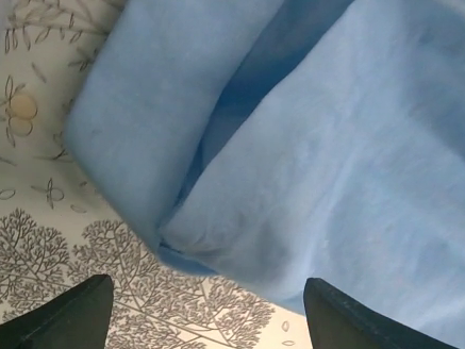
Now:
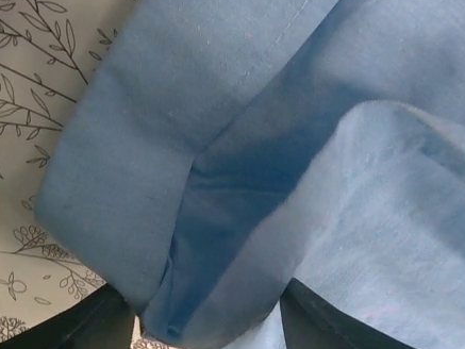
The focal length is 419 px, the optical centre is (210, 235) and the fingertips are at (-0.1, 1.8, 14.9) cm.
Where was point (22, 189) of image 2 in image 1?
[63, 93]
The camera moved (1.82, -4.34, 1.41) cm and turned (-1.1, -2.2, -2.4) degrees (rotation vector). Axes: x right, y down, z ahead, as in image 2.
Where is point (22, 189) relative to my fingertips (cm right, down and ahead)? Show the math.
Match in image 1: (63, 93)
Lens distortion: small
Without the rotation = (63, 93) rotated by (1.1, 2.2, 2.4) degrees = (86, 80)
Parallax in y = 80 - 189 = -109 px
Pixels from centre = 80 - 235 = -155 px
Depth = (focal length · move down - pixels from centre · move ahead) / parallax = (419 · (-4.34) - (-155) · 1.41) / (-109) = (-1818.46 - (-218.55)) / (-109) = -1599.91 / (-109) = 14.7 cm
Right of the camera = (x - centre x) · depth / focal length = (22 - 210) · 14.7 / 419 = -6.6 cm
Down from the camera = (y - centre y) · depth / focal length = (189 - 235) · 14.7 / 419 = -1.6 cm
From the fingertips = (right, down, depth) - fingertips = (-6.6, -1.6, 14.7) - (-0.1, 1.8, 14.9) = (-6.5, -3.4, -0.2) cm
Would closing now pinch that exact spot? no
